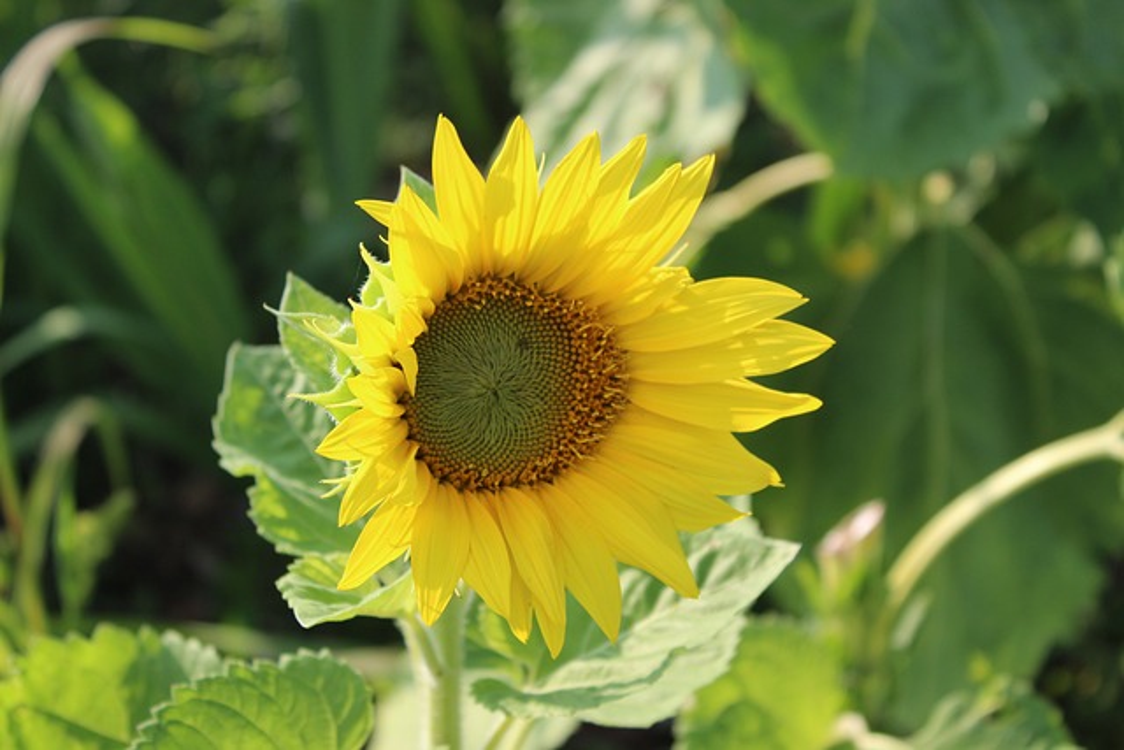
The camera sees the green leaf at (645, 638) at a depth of 719 millimetres.
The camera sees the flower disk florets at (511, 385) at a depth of 680 millimetres.
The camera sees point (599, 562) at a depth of 663 millimetres.
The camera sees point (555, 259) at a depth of 672 millimetres.
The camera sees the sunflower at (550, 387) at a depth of 690 millimetres.
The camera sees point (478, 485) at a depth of 670 millimetres.
